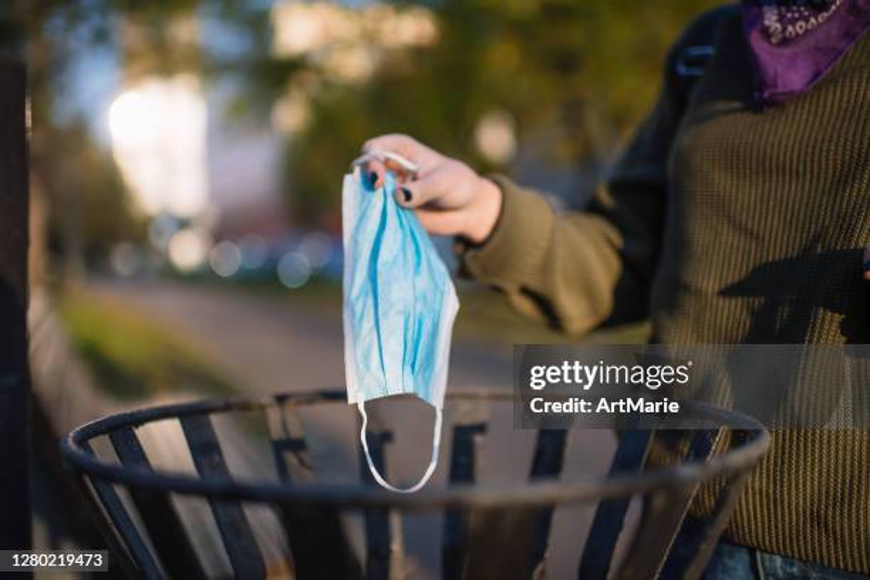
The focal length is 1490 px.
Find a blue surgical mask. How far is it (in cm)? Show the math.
Pixel: (393, 306)
Opposite edges: (358, 169), (415, 491)
Size in the image = √((415 - 358)² + (491 - 169)²) = 327 px
Physical size ≈ 26.5 cm
Depth = focal length · physical size / size in the image = 1490 · 26.5 / 327 = 120.7 cm
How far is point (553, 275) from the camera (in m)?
1.507
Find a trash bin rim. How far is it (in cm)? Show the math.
Pixel: (385, 498)
Opposite edges: (61, 452), (744, 469)
Size in the image = √((744 - 61)² + (469 - 452)²) = 683 px
Physical size ≈ 42.3 cm
Depth = focal length · physical size / size in the image = 1490 · 42.3 / 683 = 92.3 cm
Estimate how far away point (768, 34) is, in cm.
133.8
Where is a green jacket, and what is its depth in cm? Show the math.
Pixel: (725, 262)
Opposite edges: (670, 57), (832, 565)
Size in the image = √((832 - 670)² + (565 - 57)²) = 533 px
Physical size ≈ 47.3 cm
Depth = focal length · physical size / size in the image = 1490 · 47.3 / 533 = 132.2 cm
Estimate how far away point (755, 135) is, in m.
1.320
